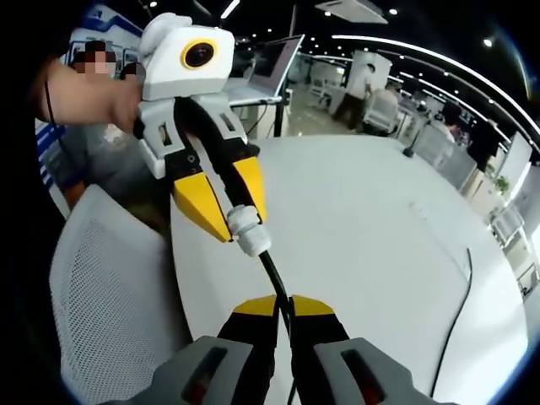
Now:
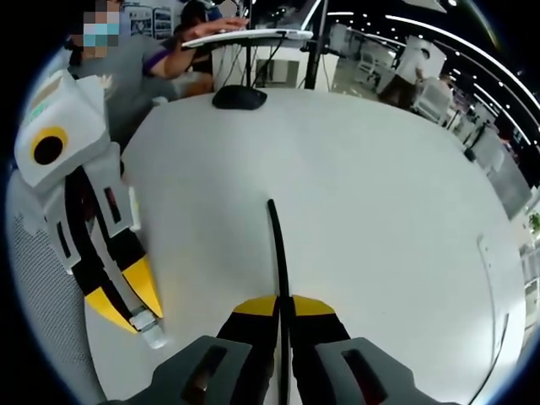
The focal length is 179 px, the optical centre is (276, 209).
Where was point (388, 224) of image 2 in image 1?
[339, 205]
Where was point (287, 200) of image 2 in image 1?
[289, 202]
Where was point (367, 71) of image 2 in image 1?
[318, 94]
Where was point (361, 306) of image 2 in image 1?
[335, 237]
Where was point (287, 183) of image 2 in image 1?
[286, 195]
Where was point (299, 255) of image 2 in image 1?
[301, 221]
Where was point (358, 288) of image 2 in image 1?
[331, 231]
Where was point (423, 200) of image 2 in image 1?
[360, 191]
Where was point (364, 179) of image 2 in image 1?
[323, 187]
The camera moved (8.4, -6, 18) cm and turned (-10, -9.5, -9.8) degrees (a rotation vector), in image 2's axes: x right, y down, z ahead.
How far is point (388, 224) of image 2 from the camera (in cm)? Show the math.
In image 1: (339, 205)
Lens distortion: too large to triangulate
Depth by eye ≈ 16.8 cm
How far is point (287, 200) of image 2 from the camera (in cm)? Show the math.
In image 1: (289, 202)
Lens distortion: small
Without the rotation = (289, 202) rotated by (10, 9.5, 9.8) degrees = (324, 175)
Shift in x = 324 - 287 = 37 px
Pixels from centre = 324 - 276 = 48 px
Depth = (focal length * move right - pixels from centre * move ahead) / shift = (179 * 8.4 - 48 * 18) / 37 = (1503.6 - 864) / 37 = 639.6 / 37 = 17.3 cm
